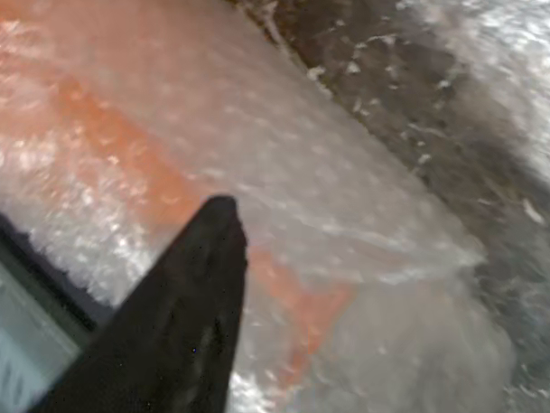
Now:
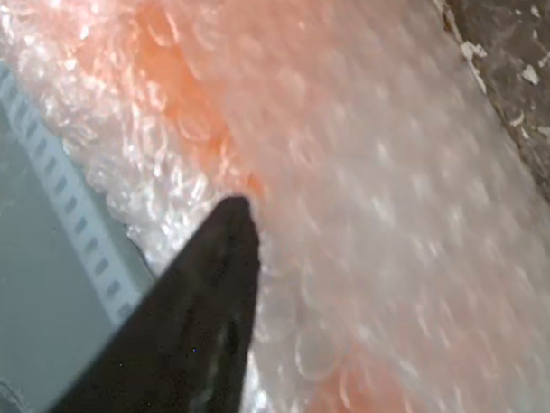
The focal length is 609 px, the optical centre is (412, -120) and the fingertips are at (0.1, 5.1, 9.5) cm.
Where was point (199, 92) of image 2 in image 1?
[108, 115]
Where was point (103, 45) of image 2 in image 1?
[39, 116]
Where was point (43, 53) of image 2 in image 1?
out of view
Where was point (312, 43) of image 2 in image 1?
[173, 76]
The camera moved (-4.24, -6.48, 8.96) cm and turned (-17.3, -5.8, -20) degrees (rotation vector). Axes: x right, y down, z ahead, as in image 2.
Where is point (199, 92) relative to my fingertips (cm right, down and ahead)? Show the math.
In image 1: (108, 115)
Lens distortion: small
With the camera's turn undone = (108, 115) rotated by (17.3, 5.8, 20) degrees = (166, -178)
Shift in y = -178 - 92 = -270 px
Pixels from centre = -178 - (-120) = -58 px
Depth = (focal length × move down - pixels from centre × move ahead) / shift = (609 × (-6.48) - (-58) × 8.96) / (-270) = (-3946.32 - (-519.68)) / (-270) = -3426.64 / (-270) = 12.7 cm
Right of the camera ≈ -4.5 cm
Down from the camera ≈ 4.1 cm
From the fingertips = (right, down, depth) - fingertips = (-4.5, 4.1, 12.7) - (0.1, 5.1, 9.5) = (-4.6, -1.0, 3.2) cm
Between the fingers? no
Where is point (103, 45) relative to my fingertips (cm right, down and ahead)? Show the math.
In image 1: (39, 116)
Lens distortion: small
With the camera's turn undone = (39, 116) rotated by (17.3, 5.8, 20) degrees = (108, -199)
Shift in y = -199 - 45 = -244 px
Pixels from centre = -199 - (-120) = -79 px
Depth = (focal length × move down - pixels from centre × move ahead) / shift = (609 × (-6.48) - (-79) × 8.96) / (-244) = (-3946.32 - (-707.84)) / (-244) = -3238.48 / (-244) = 13.3 cm
Right of the camera ≈ -6.8 cm
Down from the camera ≈ 3.4 cm
From the fingertips = (right, down, depth) - fingertips = (-6.8, 3.4, 13.3) - (0.1, 5.1, 9.5) = (-6.9, -1.7, 3.8) cm
Between the fingers? no
